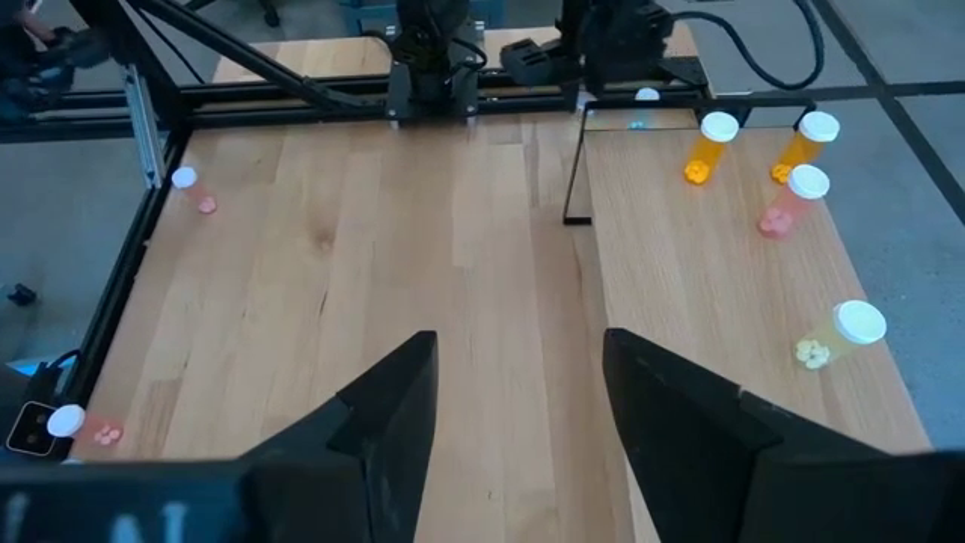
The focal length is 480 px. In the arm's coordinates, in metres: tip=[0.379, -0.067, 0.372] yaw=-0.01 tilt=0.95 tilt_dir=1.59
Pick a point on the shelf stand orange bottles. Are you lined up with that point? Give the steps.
Shelf stand orange bottles: pixel (709, 148)
Spot straight below the gripper: (512, 523)
Error right in the picture ≈ 0.167 m
Error up in the picture ≈ 0.249 m
Picture right, in the arm's axes = (cos(yaw), sin(yaw)) = (cos(-0.01), sin(-0.01)) = (1.000, -0.010)
Picture up, in the arm's axes = (-sin(yaw), cos(yaw)) = (0.010, 1.000)
Move = error right * picture right + error up * picture up = 0.167 * (1.000, -0.010) + 0.249 * (0.010, 1.000) = (0.169, 0.247) m
Target = tip + move = (0.379, -0.067) + (0.169, 0.247) = (0.548, 0.180) m
Length of the move = sqrt(0.169^2 + 0.247^2) = 0.299 m
Lined up (within 0.02 m)? 0.299 >= 0.02, so no
